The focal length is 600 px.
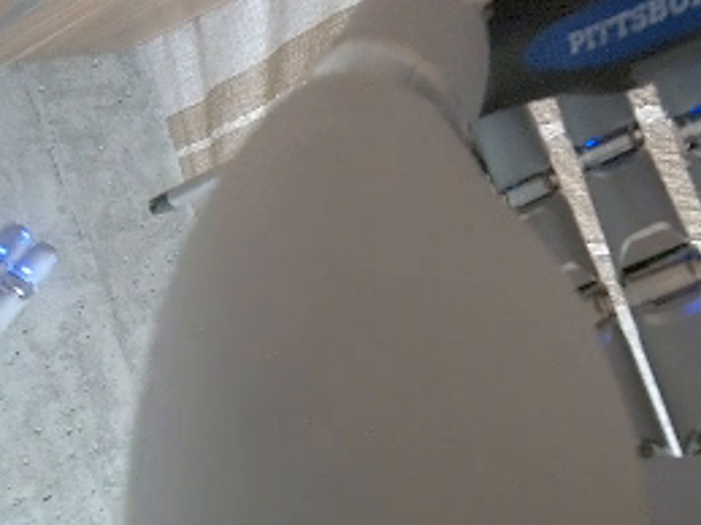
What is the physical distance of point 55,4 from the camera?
0.658 m

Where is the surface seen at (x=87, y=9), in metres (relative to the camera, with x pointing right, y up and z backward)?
(-0.267, 0.242, -0.708)

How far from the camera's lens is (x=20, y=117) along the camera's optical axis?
92.8cm

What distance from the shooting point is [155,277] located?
3.358ft

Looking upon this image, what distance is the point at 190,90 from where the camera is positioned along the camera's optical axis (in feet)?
3.069

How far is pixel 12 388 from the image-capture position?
900 mm

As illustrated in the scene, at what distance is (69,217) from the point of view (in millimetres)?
956

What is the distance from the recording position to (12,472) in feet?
2.931

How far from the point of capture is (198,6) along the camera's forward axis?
80.0cm

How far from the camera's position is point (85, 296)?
96.1 centimetres

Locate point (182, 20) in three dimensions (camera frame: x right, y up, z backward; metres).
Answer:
(-0.211, 0.290, -0.864)
